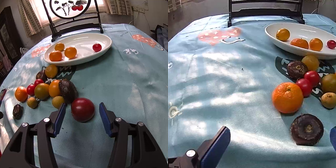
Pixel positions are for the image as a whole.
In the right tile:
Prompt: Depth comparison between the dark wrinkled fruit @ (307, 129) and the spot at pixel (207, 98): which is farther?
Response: Between the dark wrinkled fruit @ (307, 129) and the spot at pixel (207, 98), the more distant from the lens is the spot at pixel (207, 98).

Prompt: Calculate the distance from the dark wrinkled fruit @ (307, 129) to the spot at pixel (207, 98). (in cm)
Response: Measured point to point, the dark wrinkled fruit @ (307, 129) and the spot at pixel (207, 98) are 16.7 cm apart.

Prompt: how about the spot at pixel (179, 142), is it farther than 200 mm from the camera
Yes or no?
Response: No

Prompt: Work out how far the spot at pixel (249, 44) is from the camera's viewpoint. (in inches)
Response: The spot at pixel (249, 44) appears at a camera distance of 14.2 in.

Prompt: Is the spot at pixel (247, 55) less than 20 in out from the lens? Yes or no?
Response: Yes

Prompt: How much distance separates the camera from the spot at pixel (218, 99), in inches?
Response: In camera coordinates, the spot at pixel (218, 99) has a depth of 8.2 in.

